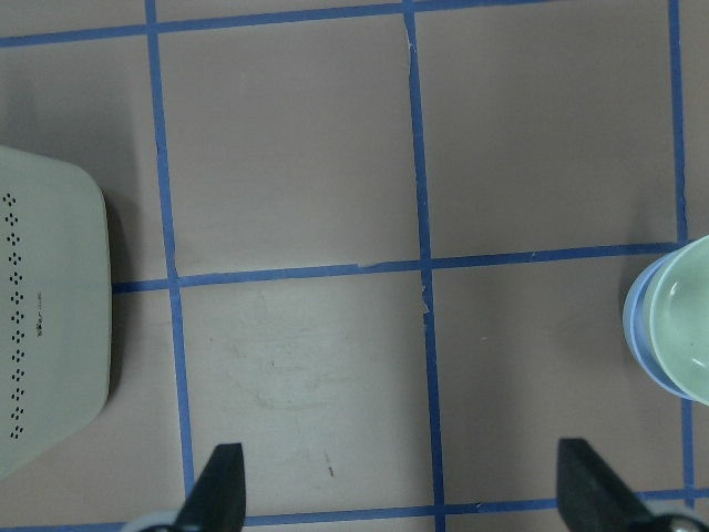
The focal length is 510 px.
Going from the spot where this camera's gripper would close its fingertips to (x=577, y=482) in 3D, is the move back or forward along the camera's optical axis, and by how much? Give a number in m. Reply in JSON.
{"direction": "back", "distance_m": 0.029}

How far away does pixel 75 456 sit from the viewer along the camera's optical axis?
0.495m

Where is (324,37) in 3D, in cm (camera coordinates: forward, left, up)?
(47.3, 3.1, 21.3)

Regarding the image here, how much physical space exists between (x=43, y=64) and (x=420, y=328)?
43.0 cm

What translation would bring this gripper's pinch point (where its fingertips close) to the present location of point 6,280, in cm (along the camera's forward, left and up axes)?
(18.3, 24.8, 4.9)

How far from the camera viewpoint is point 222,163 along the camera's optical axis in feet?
1.574

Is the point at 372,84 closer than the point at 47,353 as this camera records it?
No

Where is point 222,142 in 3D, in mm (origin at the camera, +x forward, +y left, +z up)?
(479, 126, 117)

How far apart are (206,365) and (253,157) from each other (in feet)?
0.659

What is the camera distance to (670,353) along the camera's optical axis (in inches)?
18.36

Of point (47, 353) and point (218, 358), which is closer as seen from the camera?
point (47, 353)

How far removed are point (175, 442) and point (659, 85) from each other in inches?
22.19

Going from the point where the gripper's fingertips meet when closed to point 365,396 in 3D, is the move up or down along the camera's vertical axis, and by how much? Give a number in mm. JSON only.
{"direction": "down", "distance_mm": 64}

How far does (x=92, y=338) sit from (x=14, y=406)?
0.318 ft

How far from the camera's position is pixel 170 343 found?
0.488m

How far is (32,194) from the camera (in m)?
0.374

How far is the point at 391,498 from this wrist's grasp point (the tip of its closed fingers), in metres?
0.371

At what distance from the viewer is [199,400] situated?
1.611 ft

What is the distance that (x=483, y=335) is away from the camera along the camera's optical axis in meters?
0.484

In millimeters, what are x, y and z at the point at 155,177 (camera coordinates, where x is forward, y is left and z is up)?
(481, 189, 84)

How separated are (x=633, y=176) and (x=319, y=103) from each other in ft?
0.978

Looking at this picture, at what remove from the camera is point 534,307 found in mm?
482

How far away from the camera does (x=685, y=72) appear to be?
470 millimetres

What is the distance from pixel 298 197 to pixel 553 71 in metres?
0.262

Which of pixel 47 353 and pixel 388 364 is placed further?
pixel 388 364
